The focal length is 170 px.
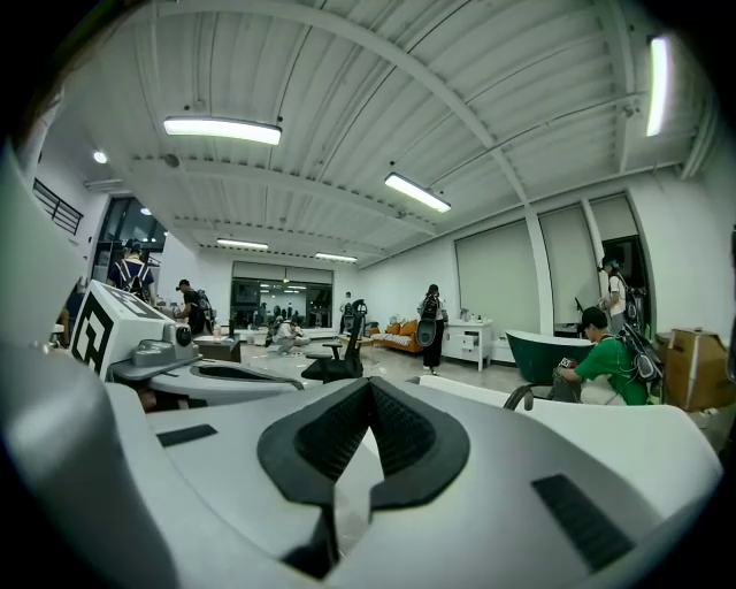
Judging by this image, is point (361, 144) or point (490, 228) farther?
point (490, 228)

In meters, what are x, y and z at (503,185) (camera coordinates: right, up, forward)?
(2.114, 1.723, 2.122)

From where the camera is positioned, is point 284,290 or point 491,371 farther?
point 284,290

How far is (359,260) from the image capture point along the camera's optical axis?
580.2 centimetres

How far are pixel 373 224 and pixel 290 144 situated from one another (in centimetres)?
237.5

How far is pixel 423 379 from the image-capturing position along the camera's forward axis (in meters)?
1.094

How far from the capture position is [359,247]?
15.654 ft

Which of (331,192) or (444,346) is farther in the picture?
(444,346)

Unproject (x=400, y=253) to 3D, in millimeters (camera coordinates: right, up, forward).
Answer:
(867, 1161, 5001)

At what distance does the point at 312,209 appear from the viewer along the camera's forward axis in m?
3.022

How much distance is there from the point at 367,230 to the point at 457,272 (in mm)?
2265

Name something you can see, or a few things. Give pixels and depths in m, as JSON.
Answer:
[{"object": "spout", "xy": [520, 395], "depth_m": 0.260}]

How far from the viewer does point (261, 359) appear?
3.211 m

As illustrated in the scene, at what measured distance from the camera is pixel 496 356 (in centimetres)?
264.4

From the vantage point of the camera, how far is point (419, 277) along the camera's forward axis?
4.411 meters

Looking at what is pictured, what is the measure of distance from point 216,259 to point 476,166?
264.03 inches

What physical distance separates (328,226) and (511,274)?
3850 millimetres

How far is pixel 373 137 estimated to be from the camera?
156.4 centimetres
